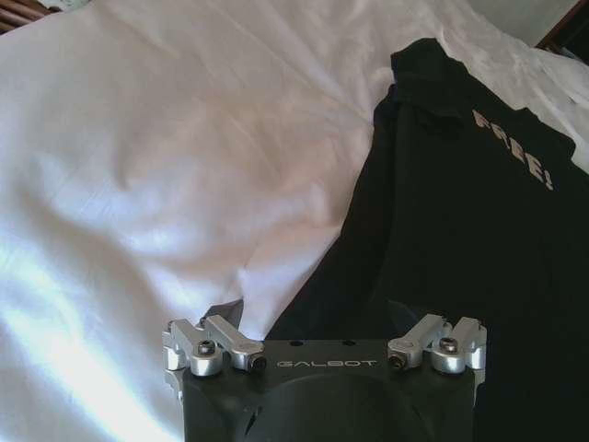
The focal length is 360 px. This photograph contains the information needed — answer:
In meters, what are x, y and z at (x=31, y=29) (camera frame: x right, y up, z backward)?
(-0.169, 0.125, -0.230)

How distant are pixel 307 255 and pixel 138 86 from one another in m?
0.162

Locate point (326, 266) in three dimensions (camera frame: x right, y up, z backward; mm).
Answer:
(21, -28, -249)

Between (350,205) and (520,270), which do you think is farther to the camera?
(520,270)

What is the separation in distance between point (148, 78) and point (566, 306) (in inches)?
16.80

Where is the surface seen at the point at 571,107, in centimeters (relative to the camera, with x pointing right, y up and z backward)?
(75.1, 32.5, -98.2)

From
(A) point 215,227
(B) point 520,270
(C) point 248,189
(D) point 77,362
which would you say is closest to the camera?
(D) point 77,362

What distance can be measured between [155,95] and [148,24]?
0.075 m

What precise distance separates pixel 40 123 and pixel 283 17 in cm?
32.0

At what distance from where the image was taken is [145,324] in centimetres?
19.1

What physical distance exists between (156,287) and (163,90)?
0.462 feet

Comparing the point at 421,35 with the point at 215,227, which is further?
the point at 421,35

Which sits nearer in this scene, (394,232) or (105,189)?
(105,189)

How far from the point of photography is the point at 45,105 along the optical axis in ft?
0.667

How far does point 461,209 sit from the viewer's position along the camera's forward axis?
37.8 cm

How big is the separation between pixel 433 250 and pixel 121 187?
25.6 cm

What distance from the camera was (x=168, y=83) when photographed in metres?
0.260

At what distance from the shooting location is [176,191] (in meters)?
0.225

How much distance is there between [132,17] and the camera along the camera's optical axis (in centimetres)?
27.3

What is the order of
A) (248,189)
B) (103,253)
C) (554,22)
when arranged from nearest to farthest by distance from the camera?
(103,253) → (248,189) → (554,22)

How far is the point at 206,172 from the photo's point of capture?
24.3cm

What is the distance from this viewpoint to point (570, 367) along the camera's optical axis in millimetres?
317

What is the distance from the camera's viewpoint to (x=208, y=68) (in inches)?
11.60
